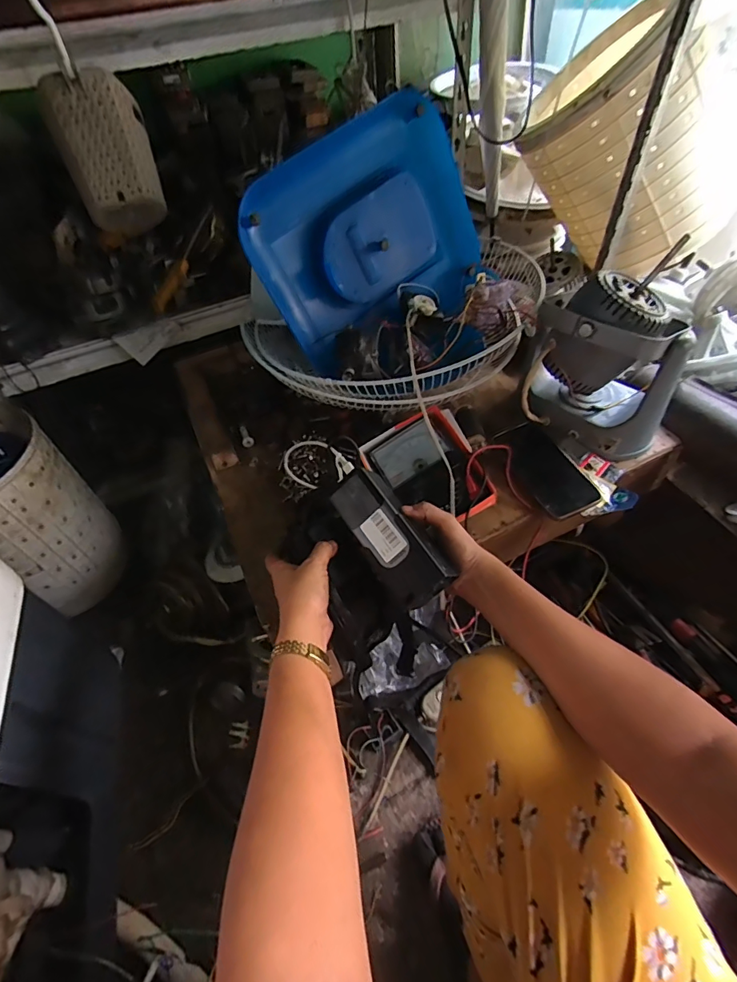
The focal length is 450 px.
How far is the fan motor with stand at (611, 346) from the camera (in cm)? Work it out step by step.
Edges: (687, 234), (599, 457)
Physical size ~ 32.3 cm
Size in pixels = sqrt((687 - 599)**2 + (457 - 234)**2) = 240 px
Distance = focal length * physical size / size in pixels = 450 * 32.3 / 240 = 60.6 cm
